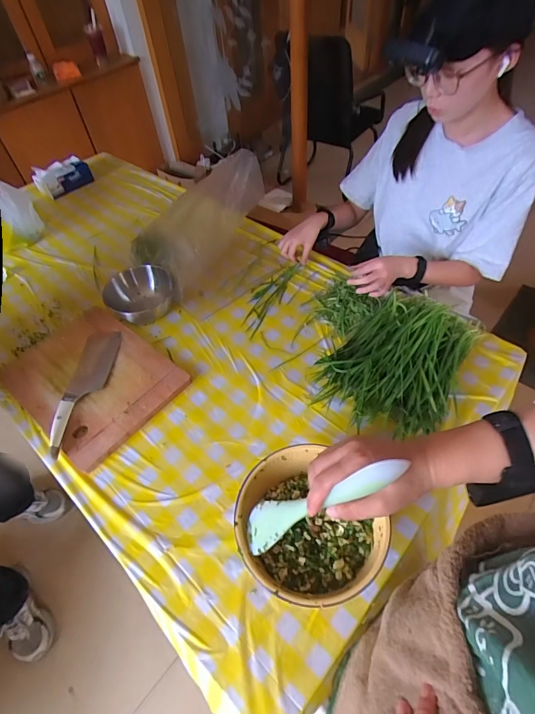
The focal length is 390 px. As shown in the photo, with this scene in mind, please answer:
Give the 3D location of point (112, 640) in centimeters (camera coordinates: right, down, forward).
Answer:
(-47.3, 86.4, 117.9)

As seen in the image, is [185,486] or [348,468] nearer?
[348,468]

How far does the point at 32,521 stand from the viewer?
1.305m

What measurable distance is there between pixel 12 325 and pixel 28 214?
398 mm

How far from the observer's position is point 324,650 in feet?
1.699

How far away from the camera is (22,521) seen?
50.92 inches

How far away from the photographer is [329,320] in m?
0.866

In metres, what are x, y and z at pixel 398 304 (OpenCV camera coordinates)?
(0.271, -0.109, 0.799)

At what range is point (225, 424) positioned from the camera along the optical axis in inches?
28.79

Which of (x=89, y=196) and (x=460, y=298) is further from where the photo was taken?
(x=89, y=196)

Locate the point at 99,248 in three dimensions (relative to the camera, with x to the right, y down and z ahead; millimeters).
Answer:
(-498, -321, 1146)

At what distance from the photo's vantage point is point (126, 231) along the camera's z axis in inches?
46.72

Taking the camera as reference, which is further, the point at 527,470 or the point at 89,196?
the point at 89,196

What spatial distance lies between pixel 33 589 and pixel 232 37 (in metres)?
2.392

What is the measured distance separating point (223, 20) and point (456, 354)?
196.1cm

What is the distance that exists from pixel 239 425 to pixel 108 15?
7.472 feet

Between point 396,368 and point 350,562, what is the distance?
0.324 m

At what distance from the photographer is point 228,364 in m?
0.823

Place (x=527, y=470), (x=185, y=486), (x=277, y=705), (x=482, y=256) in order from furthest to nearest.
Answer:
1. (x=482, y=256)
2. (x=185, y=486)
3. (x=277, y=705)
4. (x=527, y=470)

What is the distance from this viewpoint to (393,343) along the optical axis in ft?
2.313

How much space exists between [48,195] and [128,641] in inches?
56.75

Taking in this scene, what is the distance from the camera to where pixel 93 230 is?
1195mm

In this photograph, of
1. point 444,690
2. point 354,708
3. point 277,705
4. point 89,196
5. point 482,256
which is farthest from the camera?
point 89,196
